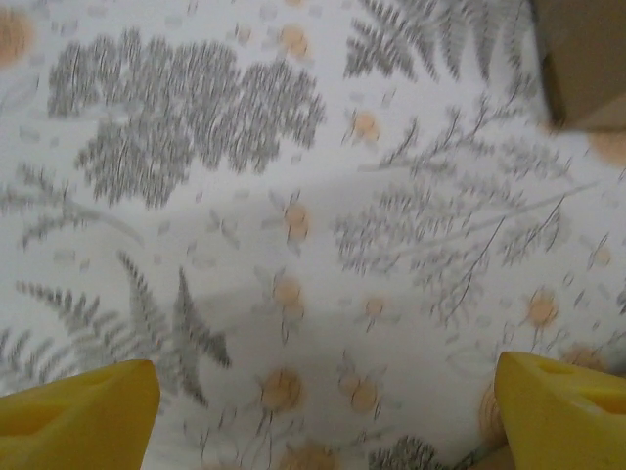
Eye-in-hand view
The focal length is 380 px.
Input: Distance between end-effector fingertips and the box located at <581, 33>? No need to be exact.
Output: about 21 cm
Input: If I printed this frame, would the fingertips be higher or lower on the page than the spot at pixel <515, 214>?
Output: lower
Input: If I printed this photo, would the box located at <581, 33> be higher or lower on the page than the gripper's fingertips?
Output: higher
